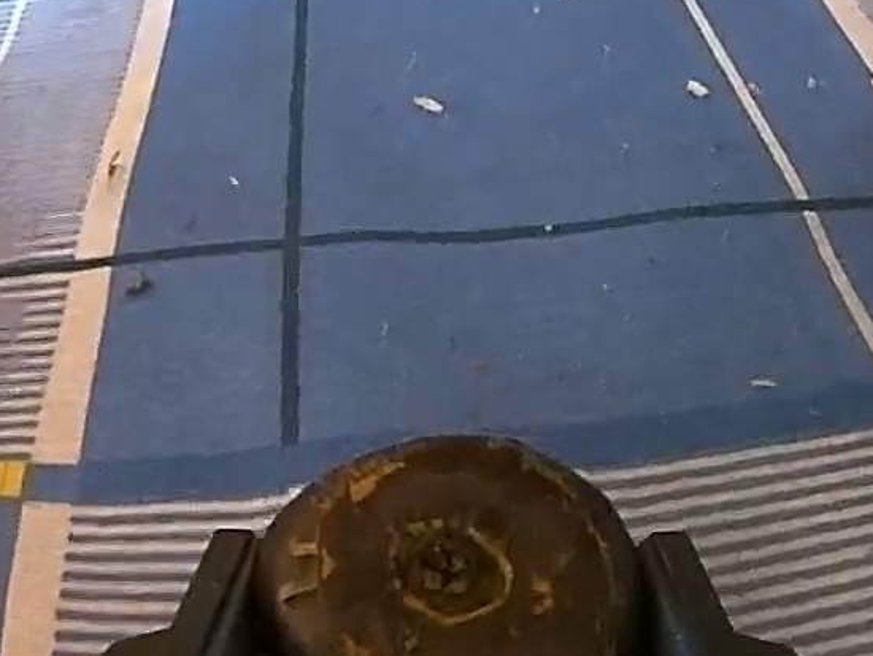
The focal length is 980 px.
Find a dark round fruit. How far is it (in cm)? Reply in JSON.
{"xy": [449, 599], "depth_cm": 9.9}
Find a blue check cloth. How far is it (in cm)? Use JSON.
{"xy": [256, 119], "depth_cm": 20.1}
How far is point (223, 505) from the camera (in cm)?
13.7
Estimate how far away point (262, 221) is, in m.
0.18
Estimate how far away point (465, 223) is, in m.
0.18
